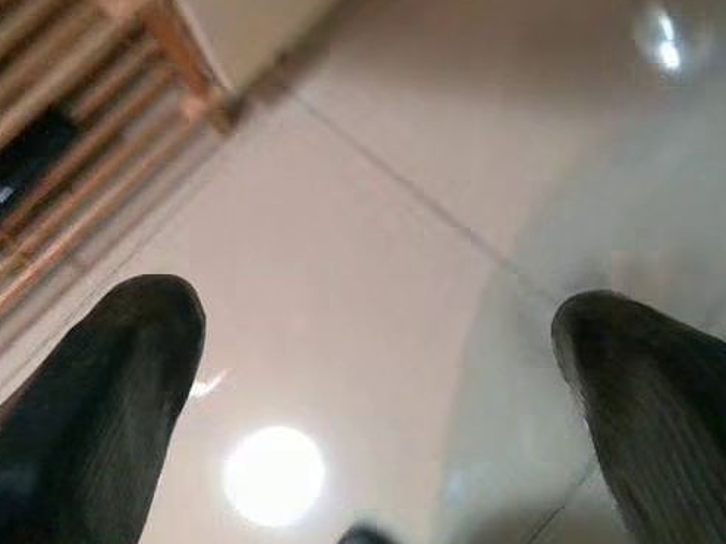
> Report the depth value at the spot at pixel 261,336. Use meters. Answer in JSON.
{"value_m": 0.705}
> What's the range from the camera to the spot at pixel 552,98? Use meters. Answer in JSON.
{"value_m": 0.823}
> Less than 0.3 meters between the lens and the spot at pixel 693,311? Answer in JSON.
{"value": false}
